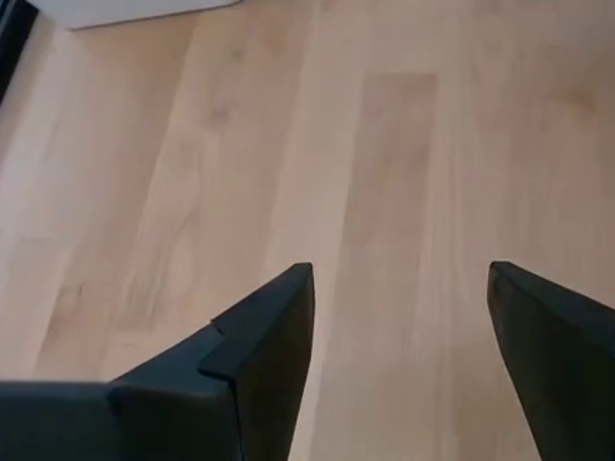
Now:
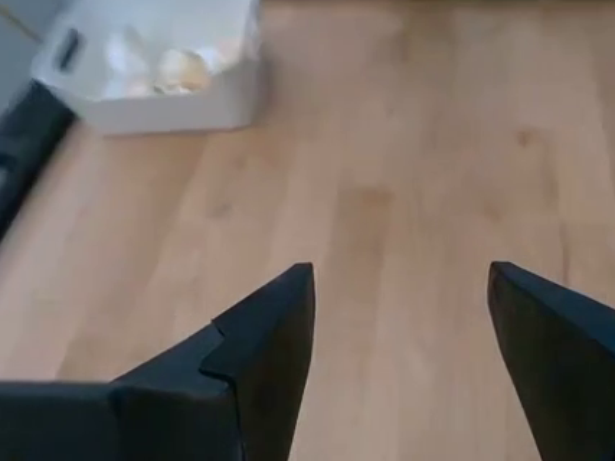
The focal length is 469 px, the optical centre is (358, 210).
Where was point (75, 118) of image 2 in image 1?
[33, 6]
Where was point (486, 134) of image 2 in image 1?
out of view
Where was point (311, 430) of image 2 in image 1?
[345, 390]
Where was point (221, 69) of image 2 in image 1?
out of view
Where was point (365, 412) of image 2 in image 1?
[411, 370]
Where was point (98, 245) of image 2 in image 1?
[79, 168]
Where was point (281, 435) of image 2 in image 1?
on the gripper
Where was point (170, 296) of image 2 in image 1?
[166, 227]
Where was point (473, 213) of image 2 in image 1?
[552, 100]
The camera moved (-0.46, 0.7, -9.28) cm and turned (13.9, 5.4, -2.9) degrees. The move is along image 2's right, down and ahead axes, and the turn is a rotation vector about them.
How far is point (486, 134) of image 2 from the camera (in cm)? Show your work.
In image 1: out of view, so can't triangulate
Depth ≈ 43.5 cm
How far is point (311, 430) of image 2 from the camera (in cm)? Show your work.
In image 1: (345, 390)
Lens distortion: small
Without the rotation = (345, 390) rotated by (-13.9, -5.4, 2.9) degrees = (282, 537)
Parallax in y = 537 - 430 = 107 px
Pixels from centre = 537 - 210 = 327 px
Depth = (focal length * move down - pixels from centre * move ahead) / parallax = (469 * 0.7 - 327 * (-9.28)) / 107 = (328.3 - (-3034.56)) / 107 = 3362.86 / 107 = 31.4 cm
